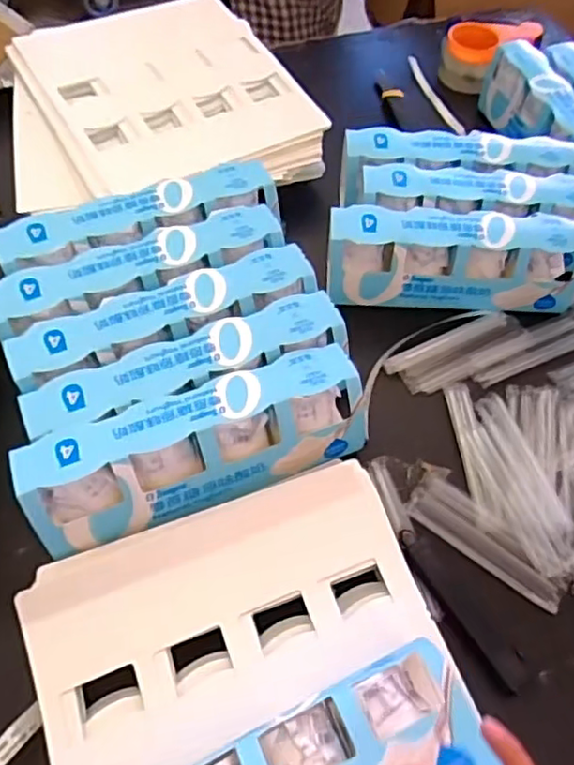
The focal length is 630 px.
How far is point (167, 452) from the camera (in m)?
0.489
